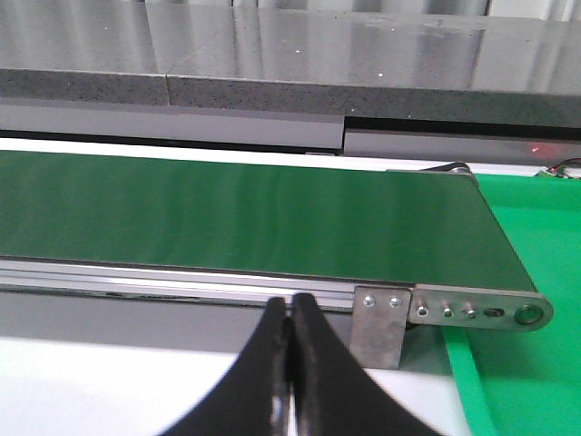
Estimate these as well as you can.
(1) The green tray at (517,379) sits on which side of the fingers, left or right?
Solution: Right.
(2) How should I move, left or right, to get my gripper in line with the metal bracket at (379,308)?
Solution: Right.
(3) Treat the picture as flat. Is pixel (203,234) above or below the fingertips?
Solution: Above.
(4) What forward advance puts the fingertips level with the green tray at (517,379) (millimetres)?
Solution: 139 millimetres.
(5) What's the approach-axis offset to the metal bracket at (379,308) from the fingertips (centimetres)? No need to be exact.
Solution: 14 centimetres.
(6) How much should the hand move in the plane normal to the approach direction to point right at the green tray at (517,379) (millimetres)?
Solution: 146 millimetres to the right / 137 millimetres down.
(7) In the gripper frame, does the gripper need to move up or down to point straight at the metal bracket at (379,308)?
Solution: Down.
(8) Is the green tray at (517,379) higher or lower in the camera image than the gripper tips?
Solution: Lower.
